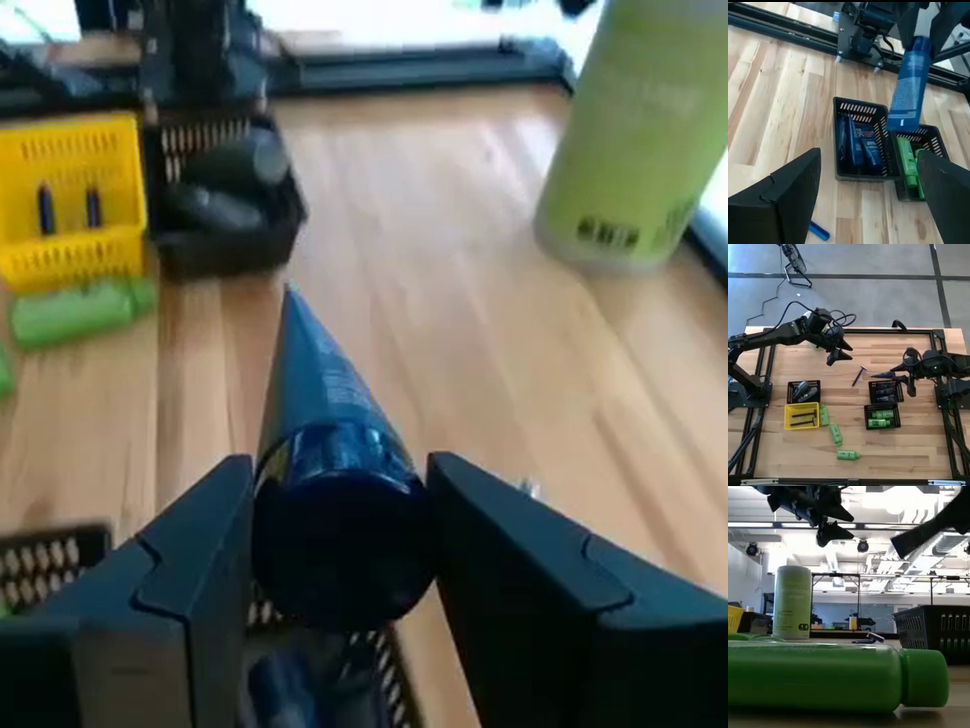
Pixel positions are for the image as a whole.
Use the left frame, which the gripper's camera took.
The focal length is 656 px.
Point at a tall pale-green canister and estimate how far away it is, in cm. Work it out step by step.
Location: (658, 122)
Endpoints: (581, 74), (725, 153)
Size in the image = sqrt((725 - 581)**2 + (153 - 74)**2) = 164 px
Real size ~ 10.3 cm
Depth = focal length * real size / size in the image = 656 * 10.3 / 164 = 41.2 cm
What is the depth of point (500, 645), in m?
0.076
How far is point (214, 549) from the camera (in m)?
0.071
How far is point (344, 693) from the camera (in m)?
0.271
